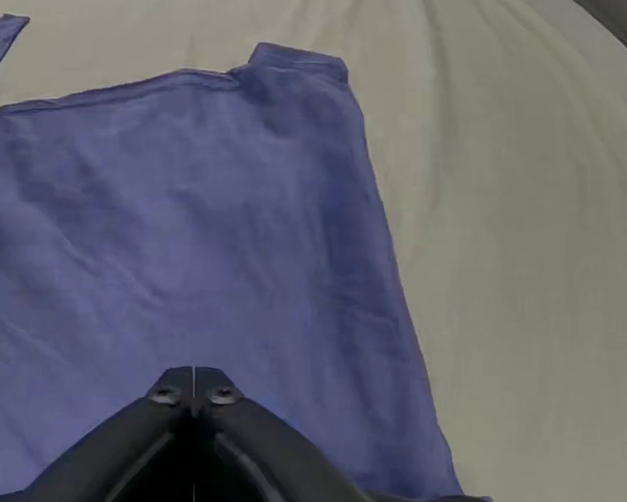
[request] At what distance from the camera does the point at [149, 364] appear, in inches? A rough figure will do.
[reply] around 6 inches
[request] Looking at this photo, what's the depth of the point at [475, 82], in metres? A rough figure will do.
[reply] around 0.31 metres
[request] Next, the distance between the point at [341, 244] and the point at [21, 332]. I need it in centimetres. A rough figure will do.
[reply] around 17 centimetres
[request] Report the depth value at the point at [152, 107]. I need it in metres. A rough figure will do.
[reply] around 0.24 metres
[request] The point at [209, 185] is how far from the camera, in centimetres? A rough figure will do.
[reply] around 21 centimetres
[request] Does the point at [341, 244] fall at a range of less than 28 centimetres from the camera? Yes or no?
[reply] yes
